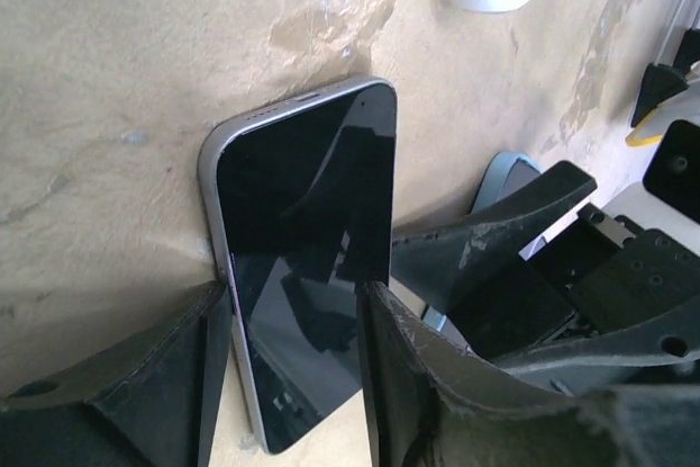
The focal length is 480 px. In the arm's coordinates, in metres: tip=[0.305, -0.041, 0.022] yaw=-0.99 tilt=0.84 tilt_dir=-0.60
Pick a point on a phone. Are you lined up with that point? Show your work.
Phone: pixel (308, 195)
Spot straight below the gripper: (276, 280)
Error right in the image ≈ 0.013 m
Error up in the image ≈ 0.026 m
Image right, in the arm's axes = (cos(yaw), sin(yaw)) = (cos(-0.99), sin(-0.99)) = (0.549, -0.836)
Image up, in the arm's axes = (-sin(yaw), cos(yaw)) = (0.836, 0.549)
Move = error right × image right + error up × image up = 0.013 × (0.549, -0.836) + 0.026 × (0.836, 0.549) = (0.029, 0.003) m
Goal = tip + move = (0.305, -0.041) + (0.029, 0.003) = (0.334, -0.038) m
Length of the move = √(0.029² + 0.003²) = 0.029 m
Lined up (within 0.02 m)? 0.029 ≥ 0.02, so no
